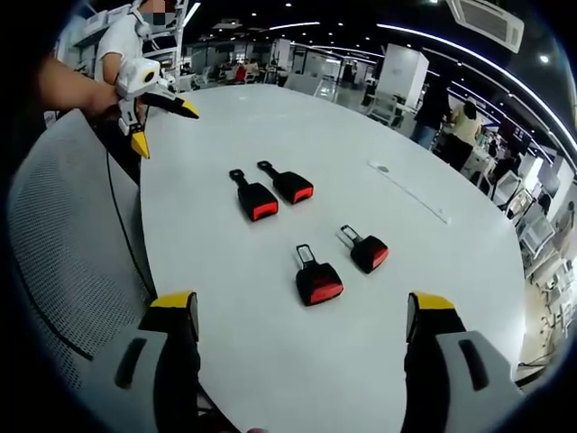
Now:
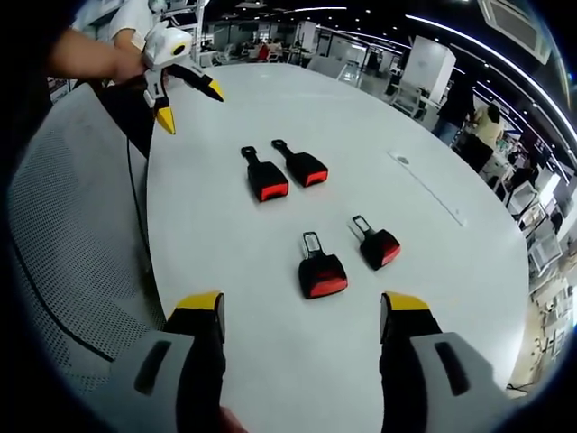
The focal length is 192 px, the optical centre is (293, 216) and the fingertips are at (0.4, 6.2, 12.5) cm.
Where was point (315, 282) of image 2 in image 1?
[313, 289]
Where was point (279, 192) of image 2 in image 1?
[270, 211]
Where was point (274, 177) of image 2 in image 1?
[263, 197]
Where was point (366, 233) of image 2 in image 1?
[355, 240]
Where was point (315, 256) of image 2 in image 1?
[309, 266]
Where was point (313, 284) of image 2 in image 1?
[311, 292]
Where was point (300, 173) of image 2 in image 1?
[287, 191]
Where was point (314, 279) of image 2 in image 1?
[311, 287]
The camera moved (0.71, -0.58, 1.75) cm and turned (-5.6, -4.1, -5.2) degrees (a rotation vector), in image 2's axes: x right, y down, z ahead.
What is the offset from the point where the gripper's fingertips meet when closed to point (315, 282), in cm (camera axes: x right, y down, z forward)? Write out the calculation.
In image 1: (313, 289)
Lens distortion: too large to triangulate
Depth ≈ 21.0 cm
Right of the camera ≈ 2.5 cm
Down from the camera ≈ 7.5 cm
Offset = (right, down, depth) - fingertips = (2.5, 7.5, 21.0) - (0.4, 6.2, 12.5) = (2.1, 1.3, 8.5) cm
Is that point where the fingertips would close? no
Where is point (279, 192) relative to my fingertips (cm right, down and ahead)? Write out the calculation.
In image 1: (270, 211)
Lens distortion: small
Corrected for the turn = (270, 211) rotated by (5.6, 4.1, 5.2) degrees = (285, 191)
Disparity in x = 285 - 279 = 6 px, too small to triangulate
Depth ≈ 30.1 cm
Right of the camera = (x - centre x) · depth / focal length = (279 - 293) · 30.1 / 192 = -2.2 cm
Down from the camera = (y - centre y) · depth / focal length = (192 - 216) · 30.1 / 192 = -3.8 cm
Offset = (right, down, depth) - fingertips = (-2.2, -3.8, 30.1) - (0.4, 6.2, 12.5) = (-2.6, -10.0, 17.6) cm
Is that point where the fingertips would close? no
